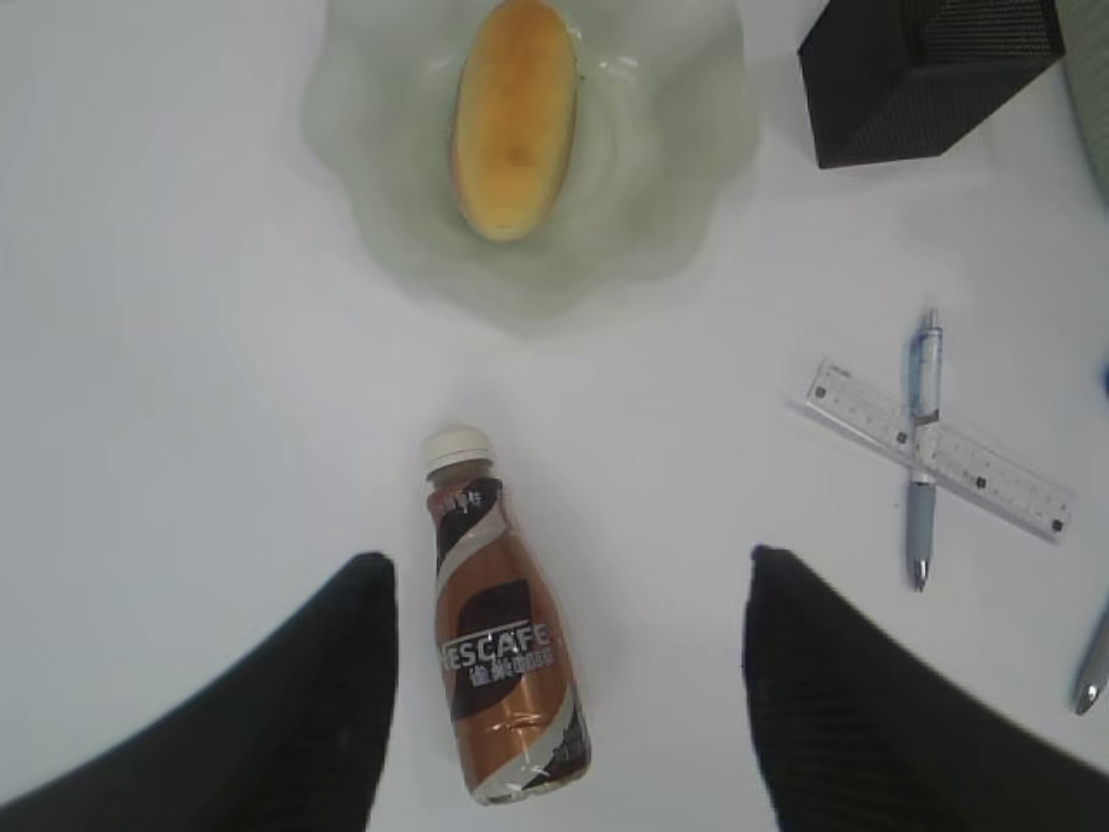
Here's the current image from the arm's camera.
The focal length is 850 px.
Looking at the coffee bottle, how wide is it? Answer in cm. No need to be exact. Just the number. 5
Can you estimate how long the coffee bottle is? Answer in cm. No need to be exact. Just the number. 16
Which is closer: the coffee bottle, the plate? coffee bottle
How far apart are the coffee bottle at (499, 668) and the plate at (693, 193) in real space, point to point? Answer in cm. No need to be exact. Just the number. 25
